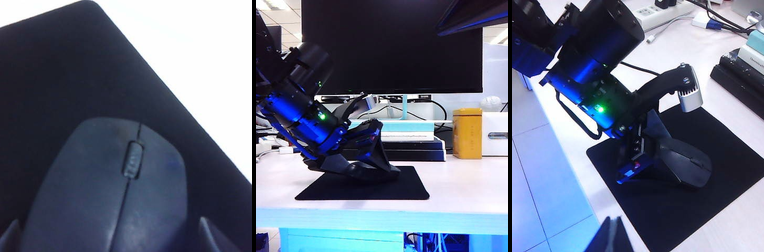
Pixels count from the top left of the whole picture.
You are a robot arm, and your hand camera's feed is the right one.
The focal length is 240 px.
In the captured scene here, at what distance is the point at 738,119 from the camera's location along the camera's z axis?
1.387ft

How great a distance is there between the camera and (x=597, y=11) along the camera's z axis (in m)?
0.21

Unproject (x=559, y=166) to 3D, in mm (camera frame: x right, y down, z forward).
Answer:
(-397, 207, 1216)

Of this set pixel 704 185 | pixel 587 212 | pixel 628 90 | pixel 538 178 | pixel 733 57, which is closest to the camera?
pixel 628 90

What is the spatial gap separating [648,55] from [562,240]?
2.803 ft

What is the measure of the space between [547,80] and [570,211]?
3.099 ft

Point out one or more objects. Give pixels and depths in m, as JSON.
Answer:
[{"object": "mouse", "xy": [688, 165], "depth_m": 0.325}]

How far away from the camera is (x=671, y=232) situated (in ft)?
0.96

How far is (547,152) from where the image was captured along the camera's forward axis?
127.0 centimetres

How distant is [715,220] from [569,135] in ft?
0.80

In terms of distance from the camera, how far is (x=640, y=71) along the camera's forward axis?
499 mm

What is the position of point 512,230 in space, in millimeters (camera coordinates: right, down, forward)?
(-536, 446, 1016)

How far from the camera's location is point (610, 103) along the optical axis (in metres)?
0.28

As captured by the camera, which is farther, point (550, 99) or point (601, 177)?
point (550, 99)

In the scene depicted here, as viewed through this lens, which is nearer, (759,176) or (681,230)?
(681,230)

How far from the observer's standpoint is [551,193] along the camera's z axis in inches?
44.33

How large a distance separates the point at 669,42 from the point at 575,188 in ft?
2.76

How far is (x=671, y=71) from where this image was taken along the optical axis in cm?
29.0
